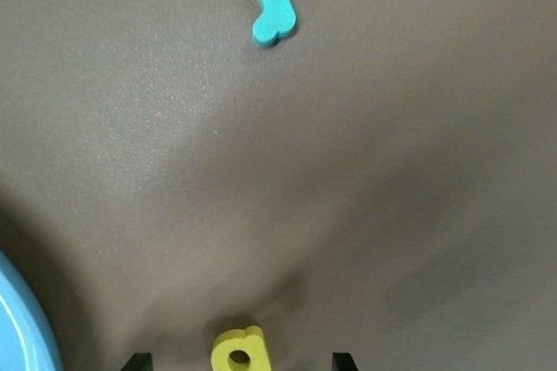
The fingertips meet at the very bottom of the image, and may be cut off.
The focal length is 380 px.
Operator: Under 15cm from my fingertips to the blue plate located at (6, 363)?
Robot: yes
